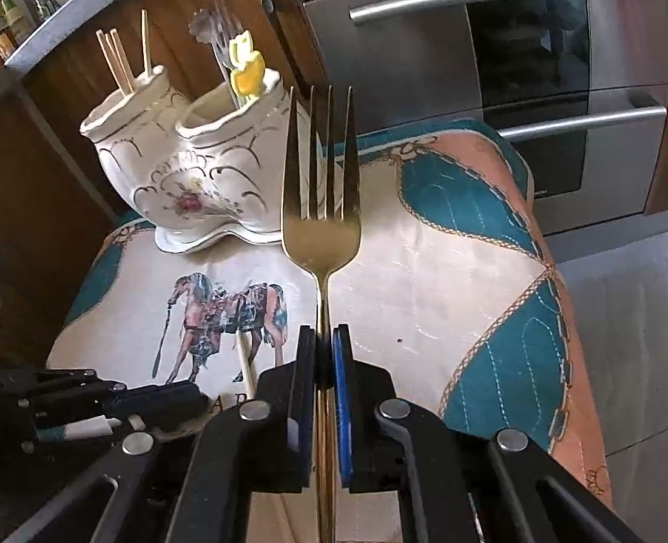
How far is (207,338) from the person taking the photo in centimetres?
25.6

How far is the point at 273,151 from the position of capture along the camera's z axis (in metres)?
0.223

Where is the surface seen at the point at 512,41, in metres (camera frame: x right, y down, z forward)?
(0.245, -0.302, 0.388)

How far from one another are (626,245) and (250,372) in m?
0.904

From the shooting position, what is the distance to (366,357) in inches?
8.17

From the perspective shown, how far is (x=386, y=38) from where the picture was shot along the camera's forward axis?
0.402 meters

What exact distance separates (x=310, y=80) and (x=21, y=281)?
51.5 centimetres

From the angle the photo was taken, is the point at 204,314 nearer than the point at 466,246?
No

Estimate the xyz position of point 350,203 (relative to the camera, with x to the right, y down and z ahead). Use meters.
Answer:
(0.007, -0.026, 0.141)

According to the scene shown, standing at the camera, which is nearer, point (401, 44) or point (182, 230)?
point (182, 230)

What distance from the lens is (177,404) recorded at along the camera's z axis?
18.7 cm

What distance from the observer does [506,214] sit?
0.778ft

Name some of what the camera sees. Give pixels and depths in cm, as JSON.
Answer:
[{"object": "steel oven", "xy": [507, 50], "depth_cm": 40.0}, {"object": "gold fork", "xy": [321, 242], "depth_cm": 13.7}, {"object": "chopstick", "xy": [244, 366], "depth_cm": 23.0}, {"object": "white floral ceramic utensil holder", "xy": [179, 178], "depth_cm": 24.4}]

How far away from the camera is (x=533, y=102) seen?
1.505 ft

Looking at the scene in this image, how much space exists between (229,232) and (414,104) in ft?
1.111

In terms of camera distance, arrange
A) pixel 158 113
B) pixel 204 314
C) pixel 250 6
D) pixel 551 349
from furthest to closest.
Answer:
pixel 250 6 > pixel 204 314 > pixel 158 113 > pixel 551 349

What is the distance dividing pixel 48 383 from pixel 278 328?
157 mm

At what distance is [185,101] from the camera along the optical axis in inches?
9.83
